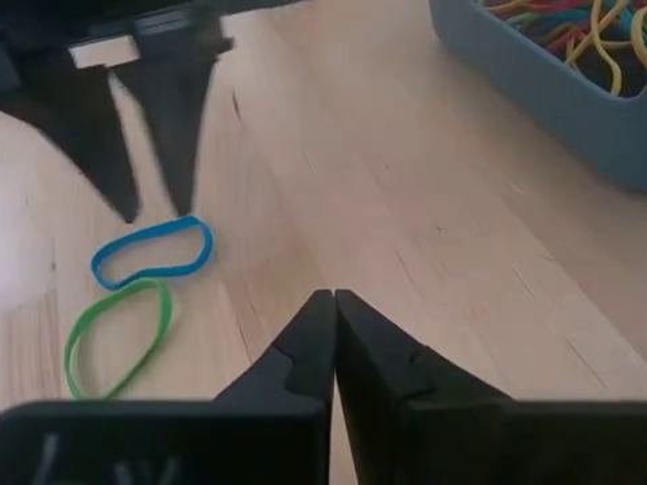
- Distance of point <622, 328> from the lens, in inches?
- 6.9 inches
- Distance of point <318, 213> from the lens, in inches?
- 9.1 inches
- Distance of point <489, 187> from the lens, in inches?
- 8.7 inches
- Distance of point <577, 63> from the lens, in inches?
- 8.6 inches
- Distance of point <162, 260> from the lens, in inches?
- 9.2 inches
